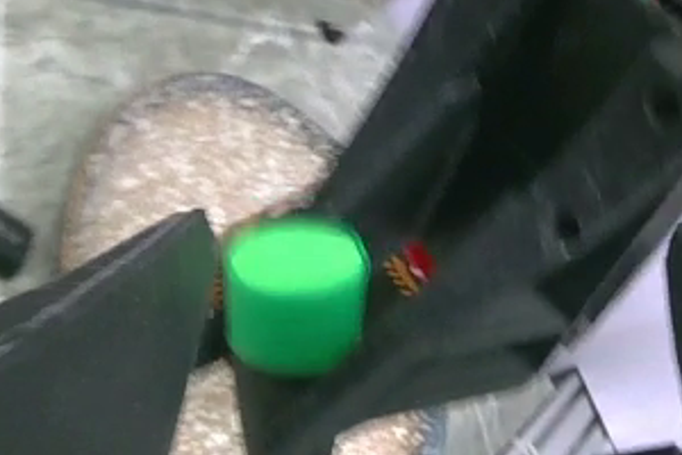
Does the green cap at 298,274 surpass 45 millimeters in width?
No
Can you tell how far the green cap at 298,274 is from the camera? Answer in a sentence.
The distance between the lens and the green cap at 298,274 is 6.3 inches.
